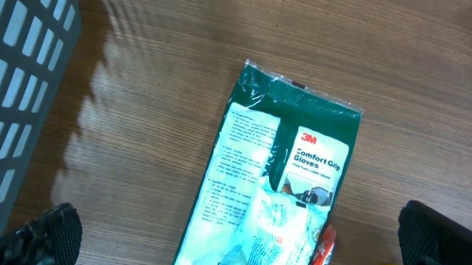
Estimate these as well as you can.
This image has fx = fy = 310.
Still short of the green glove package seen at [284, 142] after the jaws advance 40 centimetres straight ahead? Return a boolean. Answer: False
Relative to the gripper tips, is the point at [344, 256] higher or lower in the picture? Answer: Lower.
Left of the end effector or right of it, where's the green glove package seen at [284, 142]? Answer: Right.
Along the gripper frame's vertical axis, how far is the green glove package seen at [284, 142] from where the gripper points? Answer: 8.7 centimetres down.
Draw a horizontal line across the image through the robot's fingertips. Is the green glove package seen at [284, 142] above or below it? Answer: Above.
